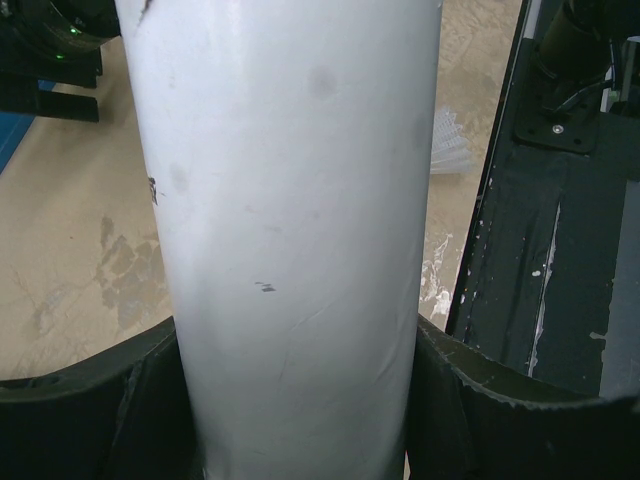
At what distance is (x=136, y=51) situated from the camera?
67 mm

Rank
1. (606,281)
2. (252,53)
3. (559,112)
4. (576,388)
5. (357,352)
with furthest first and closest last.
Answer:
(559,112) > (606,281) > (576,388) > (357,352) > (252,53)

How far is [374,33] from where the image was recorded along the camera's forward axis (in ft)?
0.200

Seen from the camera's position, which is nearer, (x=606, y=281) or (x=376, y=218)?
(x=376, y=218)

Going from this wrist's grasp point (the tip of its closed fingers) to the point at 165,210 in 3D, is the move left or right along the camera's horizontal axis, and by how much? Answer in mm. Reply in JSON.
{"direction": "left", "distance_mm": 23}

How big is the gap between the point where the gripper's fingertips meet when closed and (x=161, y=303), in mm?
245

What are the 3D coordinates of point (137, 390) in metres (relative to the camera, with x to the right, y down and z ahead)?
(-0.039, 0.030, 0.079)

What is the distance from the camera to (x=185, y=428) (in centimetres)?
10.5

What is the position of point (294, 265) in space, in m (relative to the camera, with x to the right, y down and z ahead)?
(-0.006, 0.004, 0.070)

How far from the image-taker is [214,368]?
0.265ft

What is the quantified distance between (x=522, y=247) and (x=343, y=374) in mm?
301

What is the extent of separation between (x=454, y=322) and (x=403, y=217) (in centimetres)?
26.9

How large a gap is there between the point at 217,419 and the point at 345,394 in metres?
0.030

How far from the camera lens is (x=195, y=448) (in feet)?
0.384

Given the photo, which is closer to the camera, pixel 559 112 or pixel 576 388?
pixel 576 388

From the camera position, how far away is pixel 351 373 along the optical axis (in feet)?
0.263

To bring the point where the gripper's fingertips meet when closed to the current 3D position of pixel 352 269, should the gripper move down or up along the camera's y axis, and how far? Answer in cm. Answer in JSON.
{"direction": "up", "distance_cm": 2.0}

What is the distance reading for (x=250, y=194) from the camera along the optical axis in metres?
0.066

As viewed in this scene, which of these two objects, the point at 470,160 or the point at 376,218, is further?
the point at 470,160

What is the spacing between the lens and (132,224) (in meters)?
0.376

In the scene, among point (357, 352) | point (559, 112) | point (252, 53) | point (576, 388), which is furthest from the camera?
point (559, 112)

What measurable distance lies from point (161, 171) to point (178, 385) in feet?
0.189

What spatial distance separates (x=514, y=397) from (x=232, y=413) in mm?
56

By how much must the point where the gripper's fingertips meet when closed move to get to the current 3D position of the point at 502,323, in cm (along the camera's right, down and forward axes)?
(15.0, 4.0, 16.4)

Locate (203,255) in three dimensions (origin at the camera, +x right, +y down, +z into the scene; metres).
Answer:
(-0.023, 0.002, 0.072)

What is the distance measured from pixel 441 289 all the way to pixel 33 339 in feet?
1.196

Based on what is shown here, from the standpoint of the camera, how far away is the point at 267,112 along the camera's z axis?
0.061m
